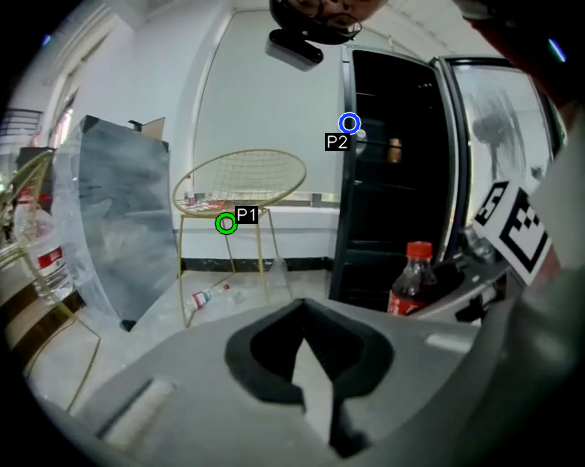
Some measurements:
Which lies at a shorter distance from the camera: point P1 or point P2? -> point P2
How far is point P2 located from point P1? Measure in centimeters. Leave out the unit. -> 73.6
